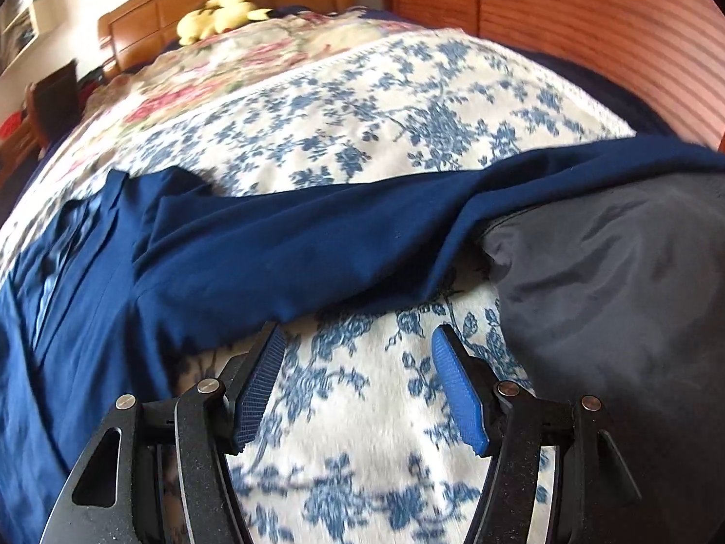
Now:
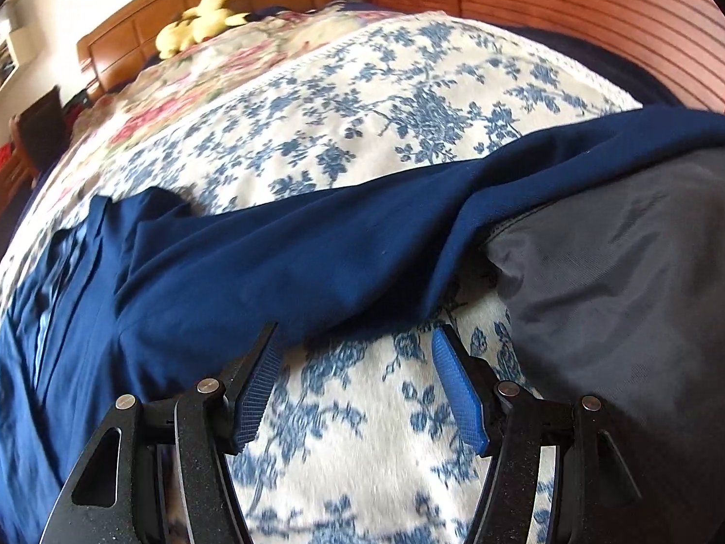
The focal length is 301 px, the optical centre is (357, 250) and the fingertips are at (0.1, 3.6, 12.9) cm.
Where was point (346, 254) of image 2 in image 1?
[363, 238]
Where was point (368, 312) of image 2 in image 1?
[376, 288]
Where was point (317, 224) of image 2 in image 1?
[337, 212]
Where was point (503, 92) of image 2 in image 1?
[509, 113]
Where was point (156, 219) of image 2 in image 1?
[179, 195]
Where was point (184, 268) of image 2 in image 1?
[210, 240]
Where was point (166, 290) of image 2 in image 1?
[191, 257]
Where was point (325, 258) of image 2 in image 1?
[345, 239]
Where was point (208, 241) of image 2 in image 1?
[234, 218]
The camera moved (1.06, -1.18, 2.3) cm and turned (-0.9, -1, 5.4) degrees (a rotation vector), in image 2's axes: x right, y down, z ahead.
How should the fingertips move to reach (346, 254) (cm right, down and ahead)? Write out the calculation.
Match in image 1: (363, 238)
Lens distortion: small
With the camera's turn undone = (363, 238) rotated by (0.9, 1, -5.4) degrees = (367, 233)
Shift in x = 367 - 346 = 21 px
Pixels from centre = 367 - 357 = 10 px
Depth = (focal length · move right - pixels from centre · move ahead) / shift = (301 · 1.06 - 10 · 2.3) / 21 = (319.06 - 23) / 21 = 296.06 / 21 = 14.1 cm
Right of the camera = (x - centre x) · depth / focal length = (346 - 357) · 14.1 / 301 = -0.5 cm
Down from the camera = (y - centre y) · depth / focal length = (254 - 250) · 14.1 / 301 = 0.2 cm
From the fingertips = (right, down, depth) - fingertips = (-0.5, 0.2, 14.1) - (0.1, 3.6, 12.9) = (-0.6, -3.4, 1.2) cm
Is that point where the fingertips would close? no
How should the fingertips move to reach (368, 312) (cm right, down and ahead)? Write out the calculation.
Match in image 1: (376, 288)
Lens distortion: small
With the camera's turn undone = (376, 288) rotated by (0.9, 1, -5.4) degrees = (385, 281)
Shift in y = 281 - 312 = -31 px
Pixels from centre = 281 - 250 = 31 px
Depth = (focal length · move down - pixels from centre · move ahead) / shift = (301 · (-1.18) - 31 · 2.3) / (-31) = (-355.18 - 71.3) / (-31) = -426.48 / (-31) = 13.8 cm
Right of the camera = (x - centre x) · depth / focal length = (368 - 357) · 13.8 / 301 = 0.5 cm
Down from the camera = (y - centre y) · depth / focal length = (312 - 250) · 13.8 / 301 = 2.8 cm
From the fingertips = (right, down, depth) - fingertips = (0.5, 2.8, 13.8) - (0.1, 3.6, 12.9) = (0.4, -0.8, 0.9) cm
Is that point where the fingertips would close? maybe
